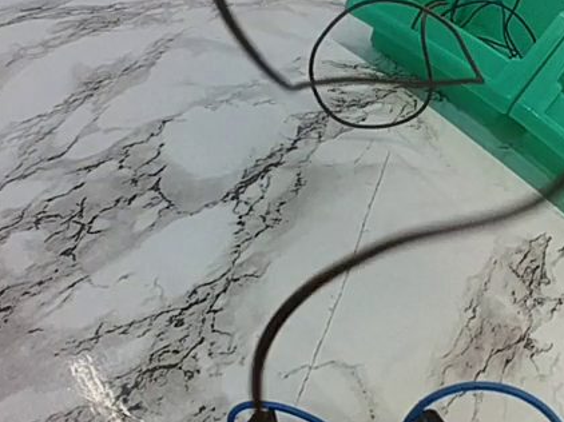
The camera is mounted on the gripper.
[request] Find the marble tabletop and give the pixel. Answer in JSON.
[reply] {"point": [106, 202]}
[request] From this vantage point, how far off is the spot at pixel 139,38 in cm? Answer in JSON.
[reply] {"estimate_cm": 23.6}
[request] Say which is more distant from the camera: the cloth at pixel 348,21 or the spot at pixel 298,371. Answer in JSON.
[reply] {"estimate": null}
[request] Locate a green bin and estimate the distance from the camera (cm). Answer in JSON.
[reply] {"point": [520, 102], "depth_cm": 19.7}
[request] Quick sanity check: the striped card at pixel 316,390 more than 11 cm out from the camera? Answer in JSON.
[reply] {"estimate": null}
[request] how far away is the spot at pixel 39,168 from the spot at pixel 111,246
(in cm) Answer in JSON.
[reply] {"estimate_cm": 4.9}
